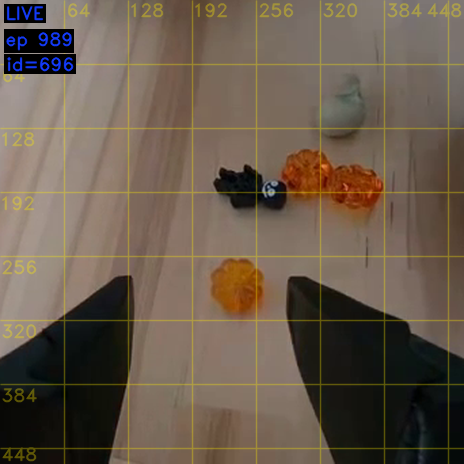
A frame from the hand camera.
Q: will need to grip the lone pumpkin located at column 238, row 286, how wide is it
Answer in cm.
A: 2.3 cm.
